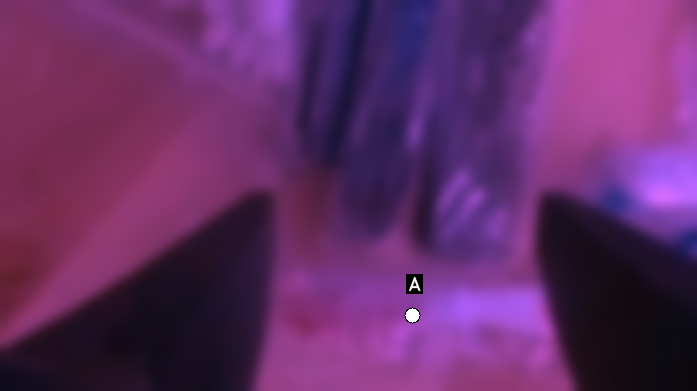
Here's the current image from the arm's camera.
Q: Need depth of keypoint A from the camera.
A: 6.0 inches.
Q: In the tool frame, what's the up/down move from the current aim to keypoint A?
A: Down by 1.7 inches.
